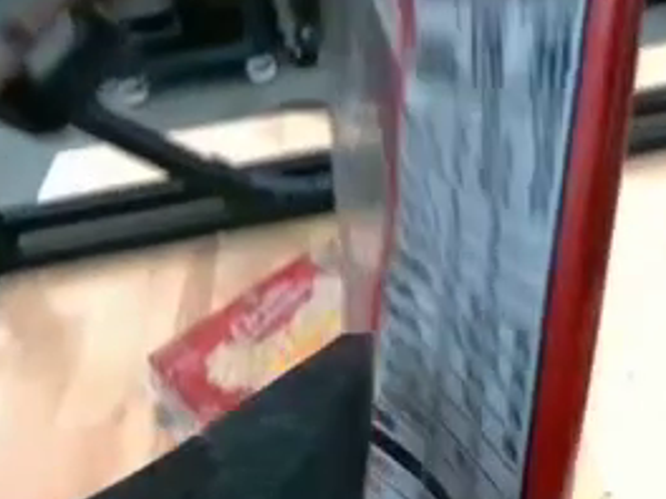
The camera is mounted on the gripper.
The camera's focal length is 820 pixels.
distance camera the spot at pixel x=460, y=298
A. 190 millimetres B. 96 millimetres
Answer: B
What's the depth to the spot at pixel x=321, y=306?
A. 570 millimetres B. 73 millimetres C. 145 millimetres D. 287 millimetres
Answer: A
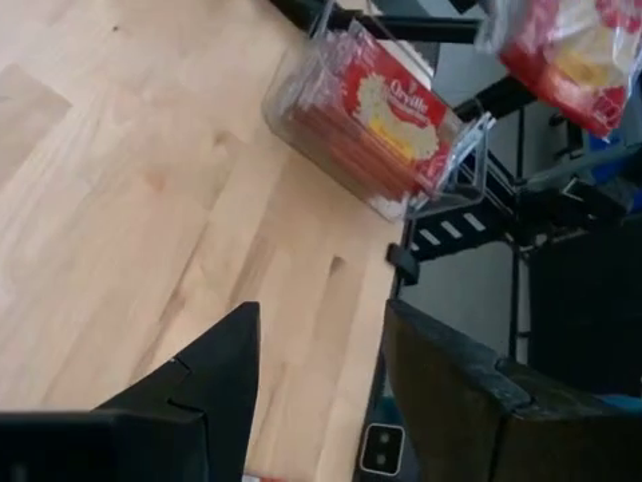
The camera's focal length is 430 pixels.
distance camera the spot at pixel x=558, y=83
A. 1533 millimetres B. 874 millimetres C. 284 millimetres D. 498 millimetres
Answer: C
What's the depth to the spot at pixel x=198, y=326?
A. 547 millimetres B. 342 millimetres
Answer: B
